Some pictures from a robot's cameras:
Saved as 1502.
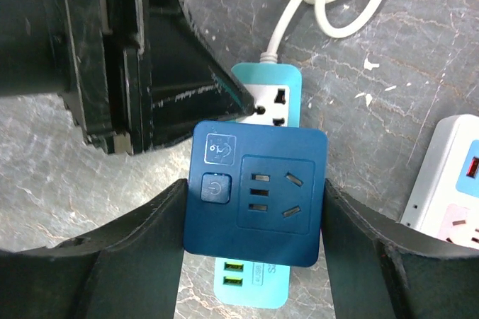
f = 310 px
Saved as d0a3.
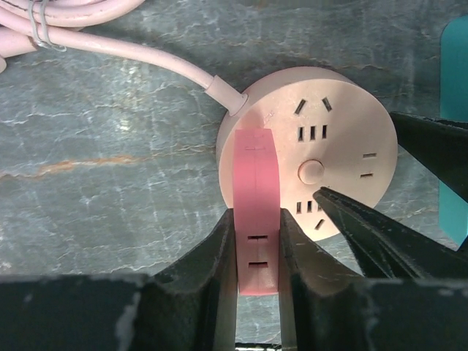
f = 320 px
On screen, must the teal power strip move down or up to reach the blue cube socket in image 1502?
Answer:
up
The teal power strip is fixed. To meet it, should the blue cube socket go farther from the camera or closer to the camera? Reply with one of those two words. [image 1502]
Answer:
farther
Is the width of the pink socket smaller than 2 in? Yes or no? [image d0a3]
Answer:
Yes
